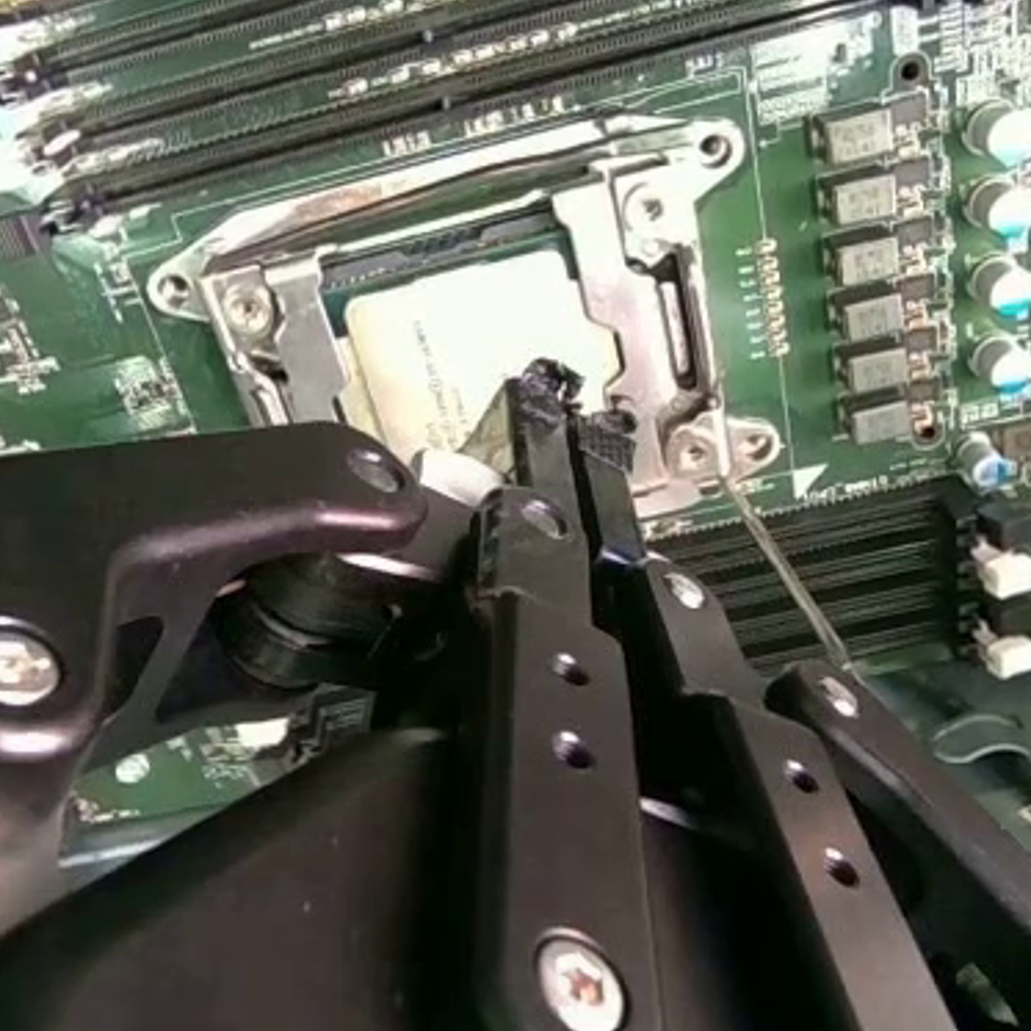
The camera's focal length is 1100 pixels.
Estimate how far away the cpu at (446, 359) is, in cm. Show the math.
Physical size ~ 4.4 cm
Opposite edges: (344, 391), (584, 318)
Size in the image = sqrt((584 - 344)**2 + (391 - 318)**2) = 251 px
Depth = focal length * physical size / size in the image = 1100 * 4.4 / 251 = 19.3 cm
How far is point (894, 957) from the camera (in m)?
0.077
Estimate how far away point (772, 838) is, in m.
0.085
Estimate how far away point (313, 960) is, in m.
0.067
